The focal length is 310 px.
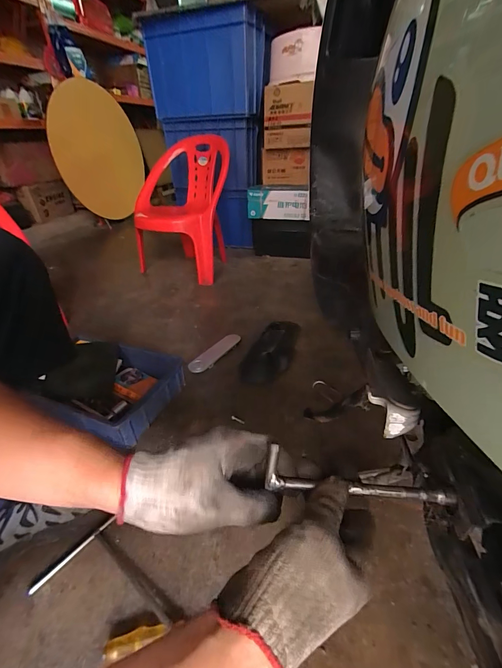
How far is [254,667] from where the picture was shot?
6.60 inches

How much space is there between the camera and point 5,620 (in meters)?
0.43

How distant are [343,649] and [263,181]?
5.956ft

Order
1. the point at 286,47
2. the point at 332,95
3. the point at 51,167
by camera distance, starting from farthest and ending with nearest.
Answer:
1. the point at 51,167
2. the point at 286,47
3. the point at 332,95

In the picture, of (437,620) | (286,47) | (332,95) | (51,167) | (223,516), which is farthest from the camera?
(51,167)

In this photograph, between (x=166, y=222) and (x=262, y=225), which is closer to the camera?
(x=166, y=222)

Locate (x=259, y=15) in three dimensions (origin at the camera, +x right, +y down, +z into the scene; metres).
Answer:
(0.035, -1.280, 1.261)

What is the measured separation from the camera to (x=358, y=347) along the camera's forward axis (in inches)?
20.20

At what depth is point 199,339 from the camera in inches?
40.67

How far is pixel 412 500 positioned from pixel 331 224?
69.4cm

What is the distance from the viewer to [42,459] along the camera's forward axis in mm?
239

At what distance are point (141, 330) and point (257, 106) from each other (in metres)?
1.24

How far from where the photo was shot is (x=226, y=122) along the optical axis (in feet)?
4.92

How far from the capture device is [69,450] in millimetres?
245

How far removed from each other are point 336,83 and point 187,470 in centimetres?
93.8

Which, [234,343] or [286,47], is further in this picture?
[286,47]

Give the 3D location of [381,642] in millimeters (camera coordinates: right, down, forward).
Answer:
(161, 381, 387)

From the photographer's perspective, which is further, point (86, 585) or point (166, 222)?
point (166, 222)

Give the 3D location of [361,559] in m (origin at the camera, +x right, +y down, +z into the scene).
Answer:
(0.076, 0.155, 0.216)

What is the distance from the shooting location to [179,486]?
237 millimetres

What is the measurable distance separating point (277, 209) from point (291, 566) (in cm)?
155.3

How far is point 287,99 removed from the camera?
54.03 inches

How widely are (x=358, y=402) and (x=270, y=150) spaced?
4.697 feet
